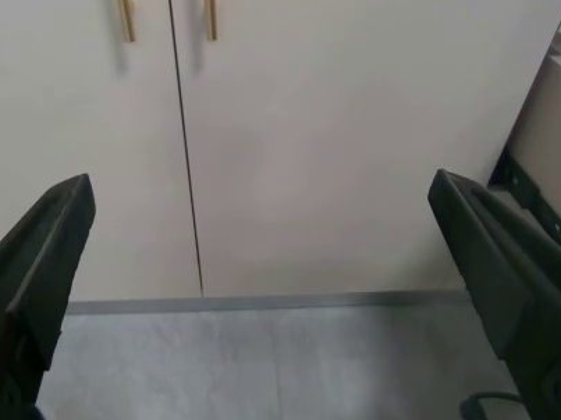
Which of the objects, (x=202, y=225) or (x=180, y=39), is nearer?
(x=180, y=39)

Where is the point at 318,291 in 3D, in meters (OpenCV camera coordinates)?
(0.061, 0.137, 0.781)

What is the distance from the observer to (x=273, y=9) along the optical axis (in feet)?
1.493

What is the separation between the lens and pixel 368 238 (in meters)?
0.708

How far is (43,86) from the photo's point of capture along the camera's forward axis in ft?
1.556

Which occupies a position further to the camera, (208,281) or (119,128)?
(208,281)

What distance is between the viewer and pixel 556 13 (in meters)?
0.503

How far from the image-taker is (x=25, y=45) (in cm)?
44.1

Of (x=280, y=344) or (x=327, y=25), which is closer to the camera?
(x=327, y=25)

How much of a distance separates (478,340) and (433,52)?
1.859 feet

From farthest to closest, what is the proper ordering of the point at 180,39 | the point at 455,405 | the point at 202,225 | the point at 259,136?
the point at 455,405 → the point at 202,225 → the point at 259,136 → the point at 180,39

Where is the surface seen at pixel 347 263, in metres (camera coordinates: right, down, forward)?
(0.104, 0.085, 0.741)

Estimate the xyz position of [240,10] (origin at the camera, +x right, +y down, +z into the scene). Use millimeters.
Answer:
(-41, -200, 451)

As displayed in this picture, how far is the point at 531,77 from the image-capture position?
1.810 feet

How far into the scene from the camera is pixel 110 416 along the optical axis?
69.5 centimetres

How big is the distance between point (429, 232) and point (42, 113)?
0.560m

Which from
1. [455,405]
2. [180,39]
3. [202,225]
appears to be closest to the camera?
[180,39]

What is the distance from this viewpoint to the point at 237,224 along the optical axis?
65.5 centimetres

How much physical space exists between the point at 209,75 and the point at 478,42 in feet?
0.960

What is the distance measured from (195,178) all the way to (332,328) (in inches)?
16.99

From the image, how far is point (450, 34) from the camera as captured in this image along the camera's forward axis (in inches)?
19.71

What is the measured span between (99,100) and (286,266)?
382 millimetres

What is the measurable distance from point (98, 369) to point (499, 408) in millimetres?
667
